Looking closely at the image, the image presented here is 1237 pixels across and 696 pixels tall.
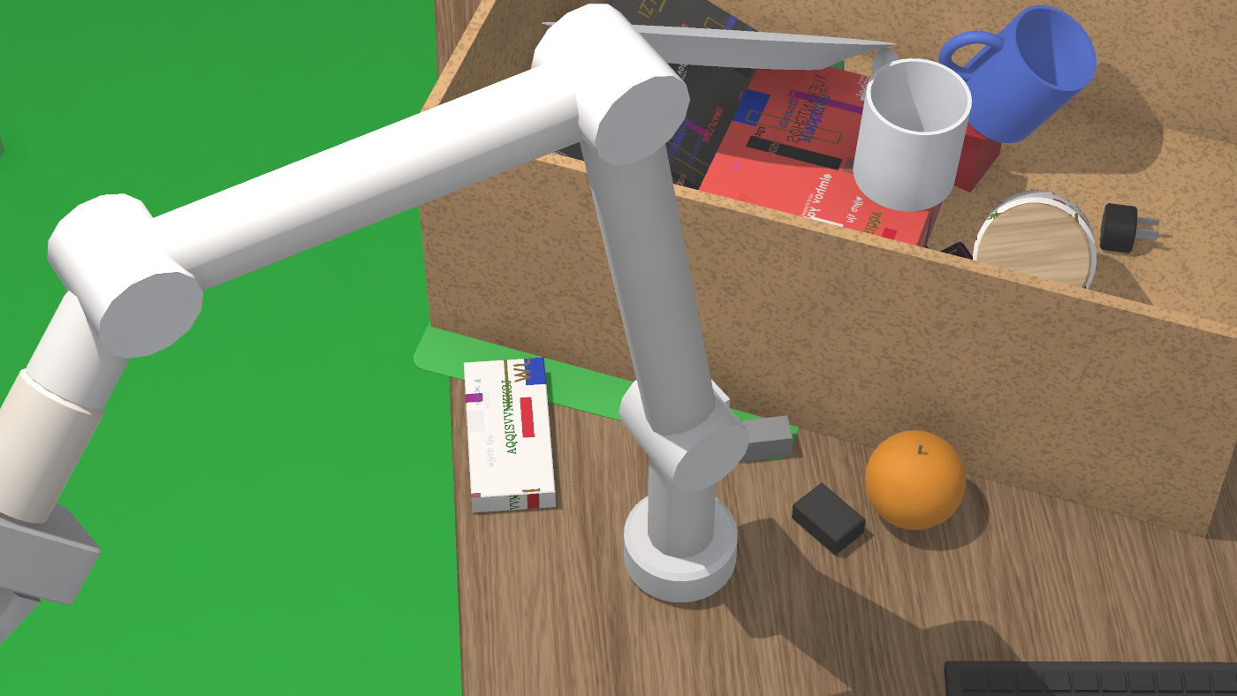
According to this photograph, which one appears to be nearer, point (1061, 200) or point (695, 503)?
point (695, 503)

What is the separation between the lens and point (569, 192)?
1.729 meters

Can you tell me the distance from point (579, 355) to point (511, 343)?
0.056m

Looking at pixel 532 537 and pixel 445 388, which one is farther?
pixel 445 388

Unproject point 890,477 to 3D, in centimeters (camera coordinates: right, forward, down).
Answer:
(19.2, 174.6, 9.1)

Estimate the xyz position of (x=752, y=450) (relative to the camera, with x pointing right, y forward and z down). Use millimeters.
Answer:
(98, 1815, 75)

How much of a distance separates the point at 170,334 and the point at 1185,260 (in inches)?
35.99

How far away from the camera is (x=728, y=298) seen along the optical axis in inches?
69.22

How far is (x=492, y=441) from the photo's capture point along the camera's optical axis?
71.34 inches

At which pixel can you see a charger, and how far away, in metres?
(1124,228), 1.924 metres

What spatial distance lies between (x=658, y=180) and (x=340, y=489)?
1301 mm

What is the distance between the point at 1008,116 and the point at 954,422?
0.283 metres

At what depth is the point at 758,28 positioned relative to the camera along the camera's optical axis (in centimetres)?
210.2

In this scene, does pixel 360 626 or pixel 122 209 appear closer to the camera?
pixel 122 209

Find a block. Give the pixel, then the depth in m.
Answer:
(828, 518), 1.770 m

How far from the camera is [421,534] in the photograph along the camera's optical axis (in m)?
2.604

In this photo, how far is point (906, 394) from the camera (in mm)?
1772

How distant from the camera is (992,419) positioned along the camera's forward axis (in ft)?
5.777

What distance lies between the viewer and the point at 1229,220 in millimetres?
1968
